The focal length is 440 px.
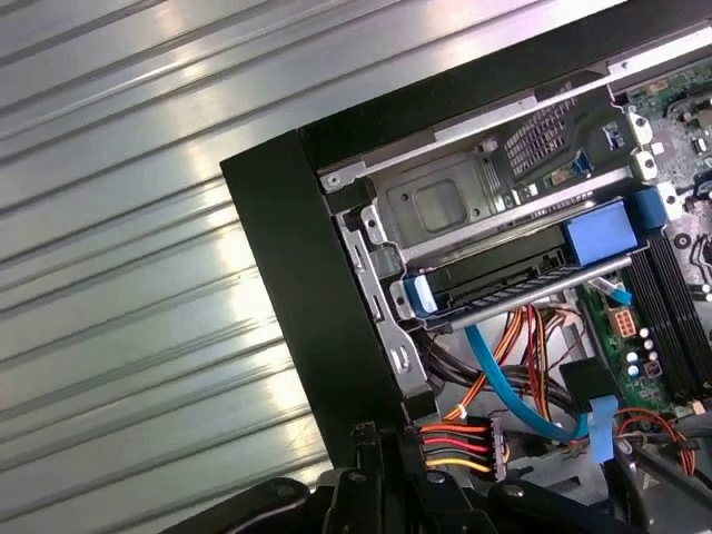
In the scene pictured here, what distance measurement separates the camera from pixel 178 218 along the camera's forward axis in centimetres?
36.3

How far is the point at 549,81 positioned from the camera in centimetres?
17.7

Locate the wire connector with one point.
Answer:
(497,450)

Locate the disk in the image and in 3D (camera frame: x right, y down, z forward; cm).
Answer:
(501, 277), at (6.6, 0.2, 19.8)

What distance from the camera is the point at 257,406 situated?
0.360 meters

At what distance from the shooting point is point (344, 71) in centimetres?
35.4

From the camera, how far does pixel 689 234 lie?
12.94 inches

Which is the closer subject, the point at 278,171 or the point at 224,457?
the point at 278,171

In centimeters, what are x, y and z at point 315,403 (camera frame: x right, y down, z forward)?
(-1.7, 5.4, 18.1)

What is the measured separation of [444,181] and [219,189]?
0.183 metres

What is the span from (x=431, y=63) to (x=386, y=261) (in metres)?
0.228

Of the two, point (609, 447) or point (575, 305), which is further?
point (575, 305)

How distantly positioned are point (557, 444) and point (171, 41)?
1.418ft

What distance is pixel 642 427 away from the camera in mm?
326

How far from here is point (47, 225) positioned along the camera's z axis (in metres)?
0.367

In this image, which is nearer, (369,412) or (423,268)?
(369,412)

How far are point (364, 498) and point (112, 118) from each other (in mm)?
379

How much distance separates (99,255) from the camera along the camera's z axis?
366mm

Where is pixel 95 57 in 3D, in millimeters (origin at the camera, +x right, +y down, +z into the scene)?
(-216, -178, 361)
